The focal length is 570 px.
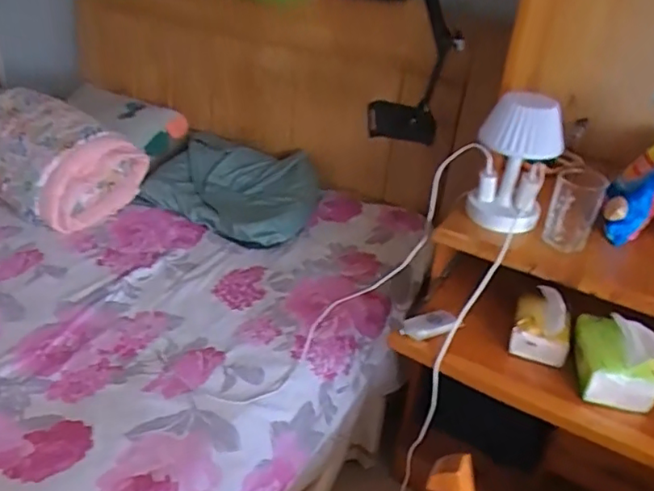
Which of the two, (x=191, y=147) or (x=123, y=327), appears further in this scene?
(x=191, y=147)

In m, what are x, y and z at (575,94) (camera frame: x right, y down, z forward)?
(0.565, -0.344, 1.288)

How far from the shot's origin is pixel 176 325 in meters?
1.110

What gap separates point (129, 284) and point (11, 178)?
449mm

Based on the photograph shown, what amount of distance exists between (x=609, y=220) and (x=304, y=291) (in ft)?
1.961

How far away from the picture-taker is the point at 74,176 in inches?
52.83

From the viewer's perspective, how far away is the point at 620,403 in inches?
33.03

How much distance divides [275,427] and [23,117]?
910 millimetres

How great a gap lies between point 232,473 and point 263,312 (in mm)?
352

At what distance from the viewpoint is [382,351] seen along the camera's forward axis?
3.774 ft

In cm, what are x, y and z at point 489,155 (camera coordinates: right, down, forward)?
(29.1, -16.1, 101.2)

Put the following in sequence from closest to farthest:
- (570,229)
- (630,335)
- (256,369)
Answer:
(630,335)
(570,229)
(256,369)

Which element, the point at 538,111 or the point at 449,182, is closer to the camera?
the point at 538,111

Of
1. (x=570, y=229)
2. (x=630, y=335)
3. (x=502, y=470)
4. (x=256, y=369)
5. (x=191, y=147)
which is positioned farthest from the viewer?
(x=191, y=147)

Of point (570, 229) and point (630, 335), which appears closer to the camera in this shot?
point (630, 335)

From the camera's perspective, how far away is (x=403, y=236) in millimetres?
1376

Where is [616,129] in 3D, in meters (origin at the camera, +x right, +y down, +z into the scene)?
(0.677, -0.271, 1.325)

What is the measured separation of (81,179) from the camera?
1379 millimetres

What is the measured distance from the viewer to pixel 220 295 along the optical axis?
1.188 m

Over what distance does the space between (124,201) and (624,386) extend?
44.28 inches

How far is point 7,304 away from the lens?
1.127 meters

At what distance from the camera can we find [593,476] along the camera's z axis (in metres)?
1.122

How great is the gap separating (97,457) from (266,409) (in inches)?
10.56
